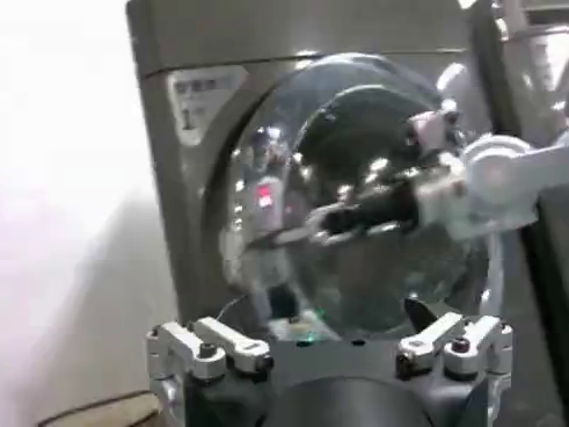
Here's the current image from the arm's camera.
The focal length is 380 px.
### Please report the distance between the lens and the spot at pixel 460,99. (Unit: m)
0.762 metres.

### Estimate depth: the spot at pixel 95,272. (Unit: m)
1.284 metres.

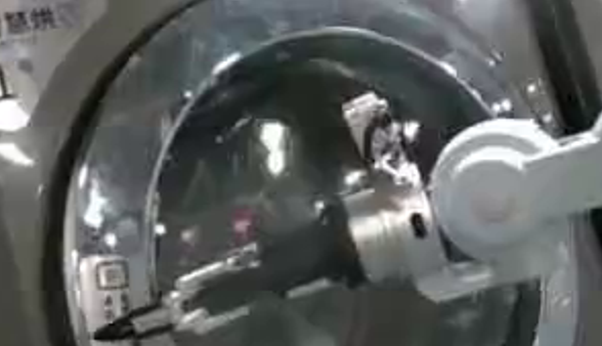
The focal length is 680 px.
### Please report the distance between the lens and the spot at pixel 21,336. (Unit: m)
0.556 metres.

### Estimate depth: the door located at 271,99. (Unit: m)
0.709 metres.

